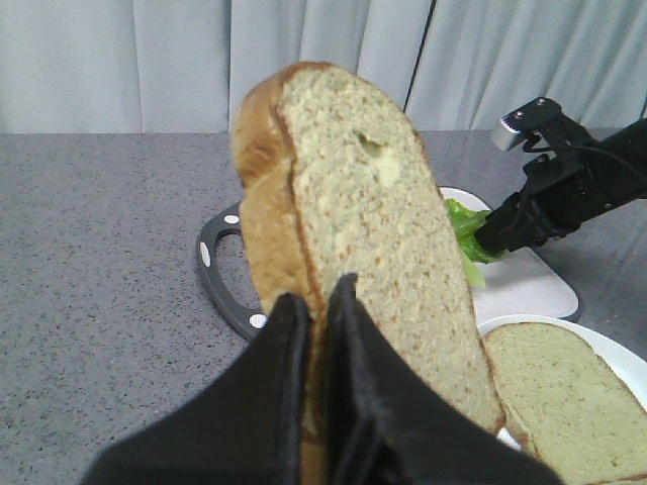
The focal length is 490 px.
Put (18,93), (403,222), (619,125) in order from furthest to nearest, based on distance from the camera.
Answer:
(619,125) > (18,93) > (403,222)

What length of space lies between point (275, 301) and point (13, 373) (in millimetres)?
327

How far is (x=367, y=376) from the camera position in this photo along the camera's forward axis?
7.7 cm

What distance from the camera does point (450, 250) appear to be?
0.584ft

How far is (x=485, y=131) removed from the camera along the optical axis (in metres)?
0.859

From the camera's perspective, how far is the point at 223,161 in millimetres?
645

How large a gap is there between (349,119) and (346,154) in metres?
0.013

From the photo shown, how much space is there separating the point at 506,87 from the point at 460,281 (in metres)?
0.740

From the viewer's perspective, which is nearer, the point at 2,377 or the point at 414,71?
the point at 2,377

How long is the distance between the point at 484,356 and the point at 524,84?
0.768m

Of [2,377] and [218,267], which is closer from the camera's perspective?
[2,377]

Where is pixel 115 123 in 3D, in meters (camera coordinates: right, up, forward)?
(-0.277, 0.128, 0.662)

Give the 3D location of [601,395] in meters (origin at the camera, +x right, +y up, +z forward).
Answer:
(0.203, -0.129, 0.367)

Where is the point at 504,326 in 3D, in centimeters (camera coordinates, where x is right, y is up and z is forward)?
(15.1, -9.0, 41.8)

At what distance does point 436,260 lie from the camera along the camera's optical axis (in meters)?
0.168

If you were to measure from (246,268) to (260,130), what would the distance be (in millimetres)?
362

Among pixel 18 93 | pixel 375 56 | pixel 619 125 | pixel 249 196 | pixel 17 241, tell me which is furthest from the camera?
pixel 619 125

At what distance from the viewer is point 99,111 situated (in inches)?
25.52

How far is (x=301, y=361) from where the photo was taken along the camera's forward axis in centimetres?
9.1

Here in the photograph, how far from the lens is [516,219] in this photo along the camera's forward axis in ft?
1.503

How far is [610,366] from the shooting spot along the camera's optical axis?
406 mm

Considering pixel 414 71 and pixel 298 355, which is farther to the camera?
pixel 414 71

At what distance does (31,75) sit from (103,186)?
17.9 centimetres
